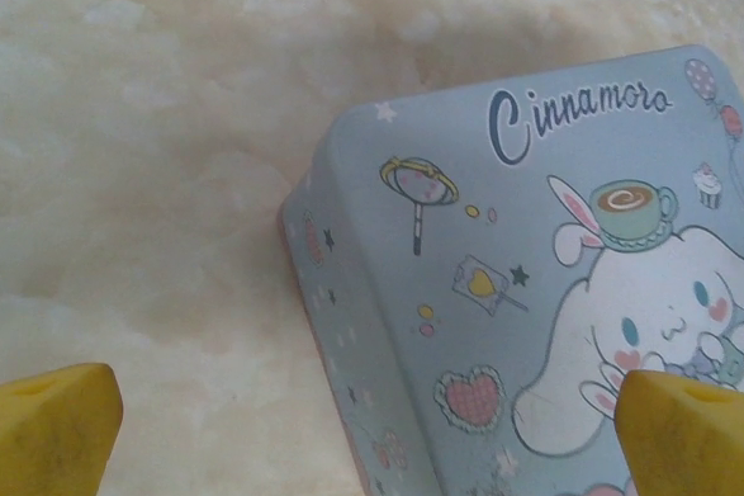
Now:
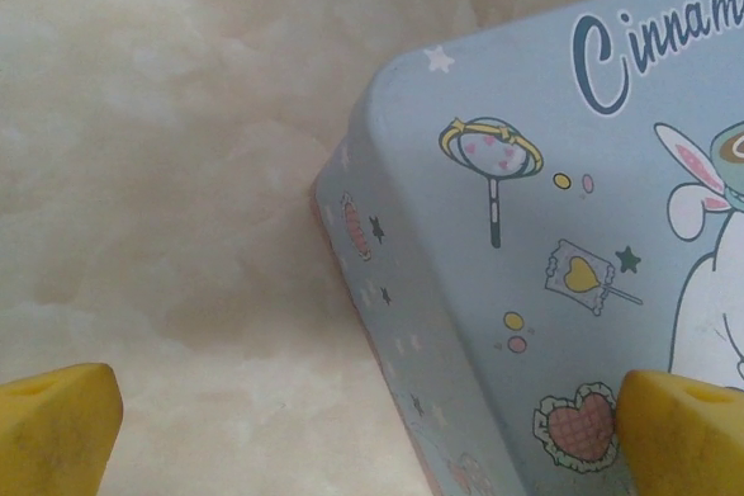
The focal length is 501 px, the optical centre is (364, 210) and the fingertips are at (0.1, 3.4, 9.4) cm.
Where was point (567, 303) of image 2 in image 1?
[468, 303]
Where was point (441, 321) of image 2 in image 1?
[369, 311]
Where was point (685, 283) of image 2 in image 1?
[562, 299]
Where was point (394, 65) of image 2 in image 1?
[350, 113]
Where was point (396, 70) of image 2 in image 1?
[351, 117]
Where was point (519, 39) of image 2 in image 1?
[448, 103]
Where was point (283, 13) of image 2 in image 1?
[255, 62]
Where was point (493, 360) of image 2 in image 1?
[408, 340]
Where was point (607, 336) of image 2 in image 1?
[498, 332]
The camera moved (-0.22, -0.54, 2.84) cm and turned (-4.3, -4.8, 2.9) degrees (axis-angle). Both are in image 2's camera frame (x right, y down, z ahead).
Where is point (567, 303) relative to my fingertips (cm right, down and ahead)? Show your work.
In image 1: (468, 303)
Lens distortion: small
With the camera's turn undone = (468, 303) rotated by (4.3, 4.8, -2.9) degrees = (515, 260)
Disparity in x = 515 - 567 = -52 px
Pixels from centre = 515 - 364 = 151 px
Depth = (focal length * move right - pixels from centre * move ahead) / disparity = (501 * (-0.22) - 151 * 2.84) / (-52) = (-110.22 - 428.84) / (-52) = -539.06 / (-52) = 10.4 cm
Right of the camera = (x - centre x) * depth / focal length = (567 - 364) * 10.4 / 501 = 4.2 cm
Down from the camera = (y - centre y) * depth / focal length = (303 - 210) * 10.4 / 501 = 1.9 cm
From the fingertips = (right, down, depth) - fingertips = (4.2, 1.9, 10.4) - (0.1, 3.4, 9.4) = (4.1, -1.5, 1.0) cm
Is that point where the fingertips would close? no
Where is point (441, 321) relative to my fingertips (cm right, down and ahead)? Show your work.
In image 1: (369, 311)
Lens distortion: small
With the camera's turn undone = (369, 311) rotated by (4.3, 4.8, -2.9) degrees = (415, 271)
Disparity in y = 271 - 321 = -50 px
Pixels from centre = 271 - 210 = 61 px
Depth = (focal length * move down - pixels from centre * move ahead) / disparity = (501 * (-0.54) - 61 * 2.84) / (-50) = (-270.54 - 173.24) / (-50) = -443.78 / (-50) = 8.9 cm
Right of the camera = (x - centre x) * depth / focal length = (441 - 364) * 8.9 / 501 = 1.4 cm
Down from the camera = (y - centre y) * depth / focal length = (321 - 210) * 8.9 / 501 = 2.0 cm
From the fingertips = (right, down, depth) - fingertips = (1.4, 2.0, 8.9) - (0.1, 3.4, 9.4) = (1.3, -1.4, -0.5) cm
Is that point where the fingertips would close? maybe
